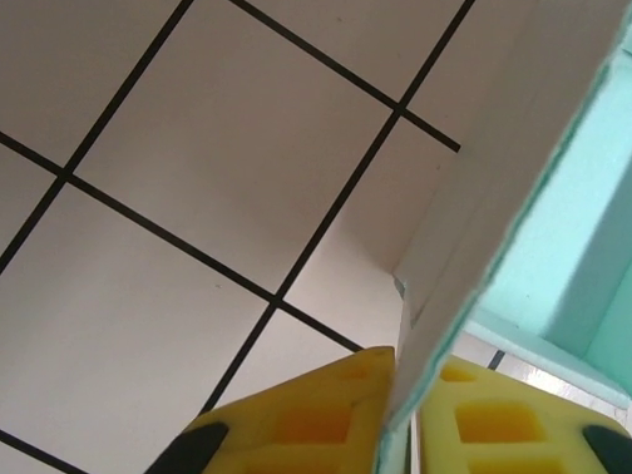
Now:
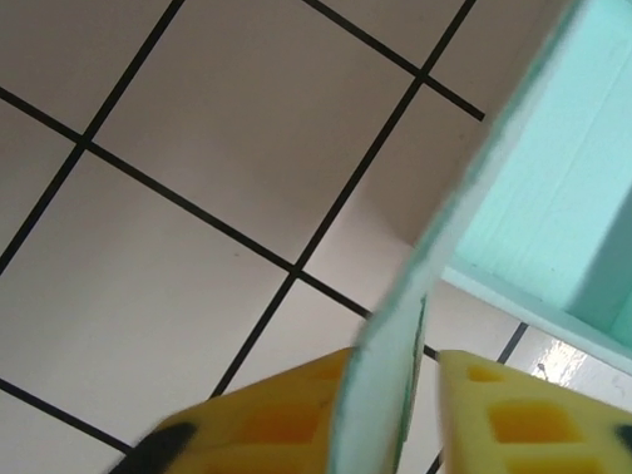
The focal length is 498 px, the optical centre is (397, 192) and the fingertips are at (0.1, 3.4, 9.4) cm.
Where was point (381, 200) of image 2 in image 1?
[361, 230]
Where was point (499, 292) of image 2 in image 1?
[475, 320]
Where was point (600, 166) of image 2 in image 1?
[572, 194]
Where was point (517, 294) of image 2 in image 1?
[492, 320]
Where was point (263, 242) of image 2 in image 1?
[244, 272]
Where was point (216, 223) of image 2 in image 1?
[197, 254]
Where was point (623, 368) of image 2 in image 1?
[597, 393]
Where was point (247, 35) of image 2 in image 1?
[229, 70]
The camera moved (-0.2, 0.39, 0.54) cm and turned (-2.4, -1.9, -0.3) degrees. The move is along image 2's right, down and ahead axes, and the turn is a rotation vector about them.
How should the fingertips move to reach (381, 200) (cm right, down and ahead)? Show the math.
Same point in image 1: (361, 230)
Lens distortion: small
With the camera's turn undone = (361, 230) rotated by (2.4, 1.9, 0.3) degrees = (377, 209)
Disparity in y = 209 - 200 = 9 px, too small to triangulate
Depth by eye ≈ 21.5 cm
Right of the camera = (x - centre x) · depth / focal length = (381 - 397) · 21.5 / 498 = -0.7 cm
Down from the camera = (y - centre y) · depth / focal length = (200 - 192) · 21.5 / 498 = 0.3 cm
From the fingertips = (right, down, depth) - fingertips = (-0.7, 0.3, 21.5) - (0.1, 3.4, 9.4) = (-0.8, -3.1, 12.1) cm
Between the fingers? no
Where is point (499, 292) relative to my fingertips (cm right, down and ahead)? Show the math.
Same point in image 1: (475, 320)
Lens distortion: small
With the camera's turn undone = (475, 320) rotated by (2.4, 1.9, 0.3) degrees = (491, 299)
Disparity in x = 491 - 499 = -8 px, too small to triangulate
Depth by eye ≈ 18.5 cm
Right of the camera = (x - centre x) · depth / focal length = (499 - 397) · 18.5 / 498 = 3.8 cm
Down from the camera = (y - centre y) · depth / focal length = (292 - 192) · 18.5 / 498 = 3.7 cm
From the fingertips = (right, down, depth) - fingertips = (3.8, 3.7, 18.5) - (0.1, 3.4, 9.4) = (3.7, 0.3, 9.1) cm
Between the fingers? no
